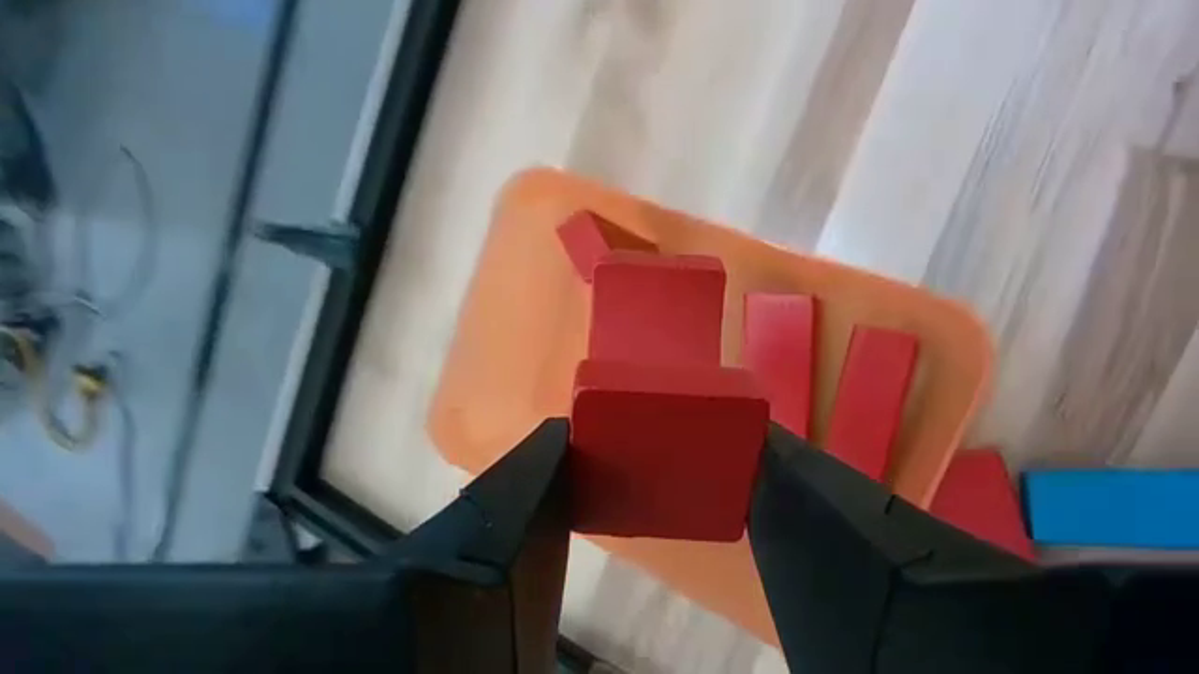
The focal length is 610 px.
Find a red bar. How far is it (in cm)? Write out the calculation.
Pixel: (780, 315)
Edge pixels: (744, 362), (812, 366)
Size in the image = sqrt((812 - 744)^2 + (366 - 362)^2) = 68 px
True size: about 2.7 cm
Depth = focal length * true size / size in the image = 610 * 2.7 / 68 = 24.2 cm
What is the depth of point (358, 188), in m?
0.344
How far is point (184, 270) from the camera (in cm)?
185.1
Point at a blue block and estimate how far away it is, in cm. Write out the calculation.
Pixel: (1106, 506)
Edge pixels: (1110, 468), (1110, 545)
Size in the image = 545 - 468 = 77 px
True size: about 2.6 cm
Depth = focal length * true size / size in the image = 610 * 2.6 / 77 = 20.6 cm
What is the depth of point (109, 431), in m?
2.022
